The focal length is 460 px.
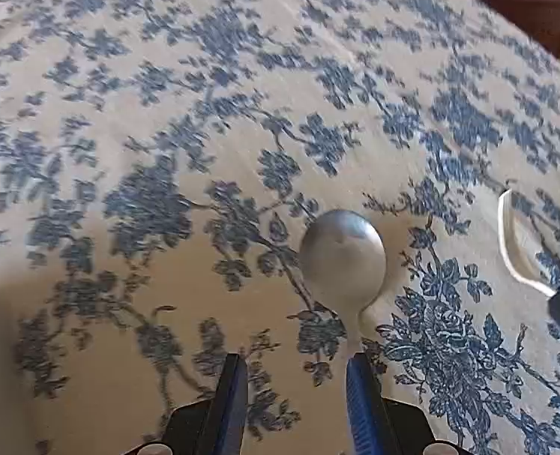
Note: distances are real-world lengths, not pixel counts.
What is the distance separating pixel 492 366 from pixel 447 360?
0.080 feet

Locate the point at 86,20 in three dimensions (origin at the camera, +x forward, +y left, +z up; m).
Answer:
(0.386, 0.187, 0.201)

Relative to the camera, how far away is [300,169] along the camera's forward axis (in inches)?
10.65

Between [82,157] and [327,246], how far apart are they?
0.163m

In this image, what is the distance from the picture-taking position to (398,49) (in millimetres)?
372

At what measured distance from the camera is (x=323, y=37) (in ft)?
1.227

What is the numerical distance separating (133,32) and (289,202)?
9.37 inches

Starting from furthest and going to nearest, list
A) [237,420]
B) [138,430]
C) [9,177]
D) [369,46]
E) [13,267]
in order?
[369,46] → [9,177] → [13,267] → [138,430] → [237,420]

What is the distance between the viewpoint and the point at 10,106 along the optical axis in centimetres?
30.2

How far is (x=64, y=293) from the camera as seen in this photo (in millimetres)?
212

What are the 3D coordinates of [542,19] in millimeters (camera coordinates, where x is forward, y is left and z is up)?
(932, -645, 532)

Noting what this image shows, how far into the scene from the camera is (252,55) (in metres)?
0.345

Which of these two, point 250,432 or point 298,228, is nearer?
point 250,432

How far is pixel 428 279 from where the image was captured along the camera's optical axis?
0.747 feet

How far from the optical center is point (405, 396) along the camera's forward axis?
0.621 feet

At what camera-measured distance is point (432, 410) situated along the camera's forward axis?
7.28 inches

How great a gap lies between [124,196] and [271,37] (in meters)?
0.203

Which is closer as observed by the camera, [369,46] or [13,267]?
[13,267]

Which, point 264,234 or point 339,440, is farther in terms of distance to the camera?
point 264,234

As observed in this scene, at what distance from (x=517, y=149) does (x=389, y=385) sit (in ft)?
0.684

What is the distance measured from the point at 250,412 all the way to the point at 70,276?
11.4 cm

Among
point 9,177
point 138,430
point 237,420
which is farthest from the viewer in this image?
point 9,177

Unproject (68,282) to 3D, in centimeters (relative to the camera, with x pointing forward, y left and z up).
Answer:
(21.6, 10.7, -2.7)
